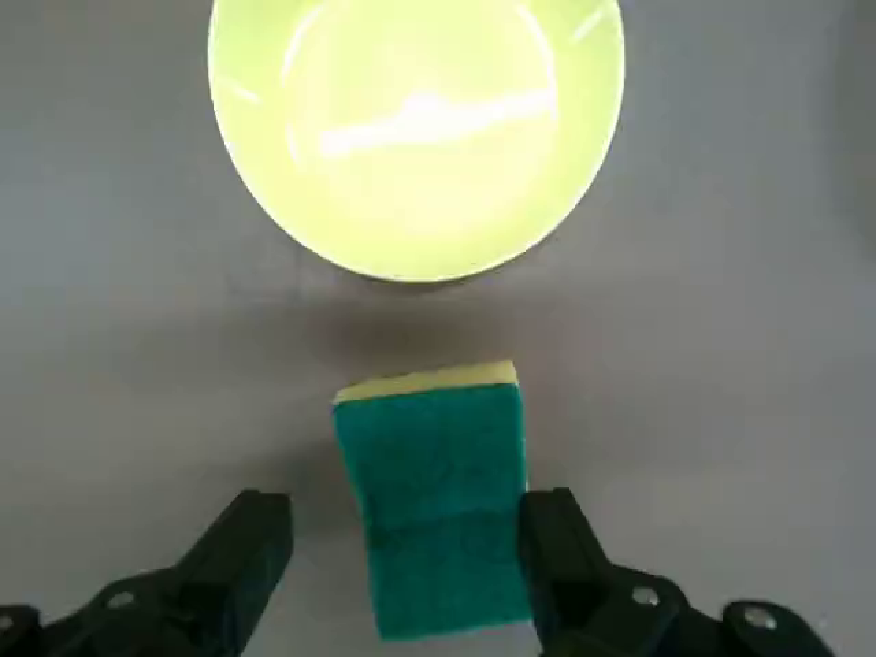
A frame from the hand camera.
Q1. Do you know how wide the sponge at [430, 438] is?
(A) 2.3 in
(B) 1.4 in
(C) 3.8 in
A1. A

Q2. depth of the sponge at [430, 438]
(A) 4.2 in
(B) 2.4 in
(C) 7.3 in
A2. C

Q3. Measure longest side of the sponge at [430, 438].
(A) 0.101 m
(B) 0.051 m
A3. A

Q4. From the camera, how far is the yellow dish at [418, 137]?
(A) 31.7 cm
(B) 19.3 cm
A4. B

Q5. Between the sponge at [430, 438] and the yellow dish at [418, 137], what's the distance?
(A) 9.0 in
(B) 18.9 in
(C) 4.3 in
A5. C

